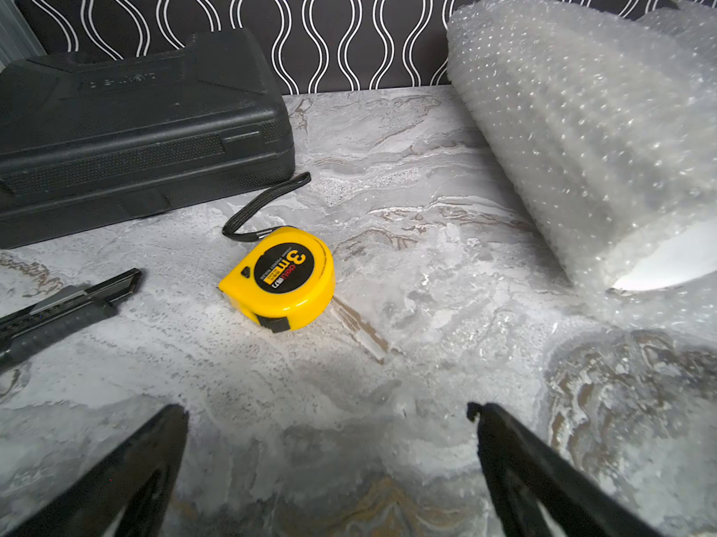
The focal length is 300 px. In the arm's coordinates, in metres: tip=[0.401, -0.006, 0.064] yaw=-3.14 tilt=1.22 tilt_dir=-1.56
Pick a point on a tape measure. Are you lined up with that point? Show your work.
Tape measure: at (278, 279)
Where the gripper would land if lowered vertically: (339, 465)
Gap right in the picture ≈ -0.032 m
Gap up in the picture ≈ 0.075 m
Picture right, in the arm's axes = (cos(yaw), sin(yaw)) = (cos(-3.14), sin(-3.14)) = (-1.000, -0.002)
Picture up, in the arm's axes = (-sin(yaw), cos(yaw)) = (0.002, -1.000)
Move = gap right × picture right + gap up × picture up = -0.032 × (-1.000, -0.002) + 0.075 × (0.002, -1.000) = (0.032, -0.075) m
New position = tip + move = (0.401, -0.006) + (0.032, -0.075) = (0.433, -0.081) m
Distance to move = √(0.032² + (-0.075)²) = 0.082 m
Lined up (within 0.02 m)? 0.082 ≥ 0.02, so no
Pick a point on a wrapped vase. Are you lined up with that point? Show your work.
Wrapped vase: at (693, 260)
Where the gripper would land if lowered vertically: (339, 465)
Gap right in the picture ≈ 0.185 m
Gap up in the picture ≈ 0.077 m
Picture right, in the arm's axes = (cos(yaw), sin(yaw)) = (cos(-3.14), sin(-3.14)) = (-1.000, -0.002)
Picture up, in the arm's axes = (-sin(yaw), cos(yaw)) = (0.002, -1.000)
Move = gap right × picture right + gap up × picture up = 0.185 × (-1.000, -0.002) + 0.077 × (0.002, -1.000) = (-0.185, -0.077) m
New position = tip + move = (0.401, -0.006) + (-0.185, -0.077) = (0.216, -0.083) m
Distance to move = √((-0.185)² + (-0.077)²) = 0.200 m
Lined up (within 0.02 m)? 0.200 ≥ 0.02, so no
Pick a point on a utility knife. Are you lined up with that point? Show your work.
Utility knife: at (26, 321)
Where the gripper would land if lowered vertically: (339, 465)
Gap right in the picture ≈ -0.183 m
Gap up in the picture ≈ 0.066 m
Picture right, in the arm's axes = (cos(yaw), sin(yaw)) = (cos(-3.14), sin(-3.14)) = (-1.000, -0.002)
Picture up, in the arm's axes = (-sin(yaw), cos(yaw)) = (0.002, -1.000)
Move = gap right × picture right + gap up × picture up = -0.183 × (-1.000, -0.002) + 0.066 × (0.002, -1.000) = (0.183, -0.066) m
New position = tip + move = (0.401, -0.006) + (0.183, -0.066) = (0.584, -0.072) m
Distance to move = √(0.183² + (-0.066)²) = 0.195 m
Lined up (within 0.02 m)? 0.195 ≥ 0.02, so no
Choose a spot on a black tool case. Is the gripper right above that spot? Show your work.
Black tool case: at (107, 130)
Where the gripper would land if lowered vertically: (339, 465)
Gap right in the picture ≈ -0.161 m
Gap up in the picture ≈ 0.177 m
Picture right, in the arm's axes = (cos(yaw), sin(yaw)) = (cos(-3.14), sin(-3.14)) = (-1.000, -0.002)
Picture up, in the arm's axes = (-sin(yaw), cos(yaw)) = (0.002, -1.000)
Move = gap right × picture right + gap up × picture up = -0.161 × (-1.000, -0.002) + 0.177 × (0.002, -1.000) = (0.161, -0.177) m
New position = tip + move = (0.401, -0.006) + (0.161, -0.177) = (0.562, -0.183) m
Distance to move = √(0.161² + (-0.177)²) = 0.239 m
Lined up (within 0.02 m)? 0.239 ≥ 0.02, so no
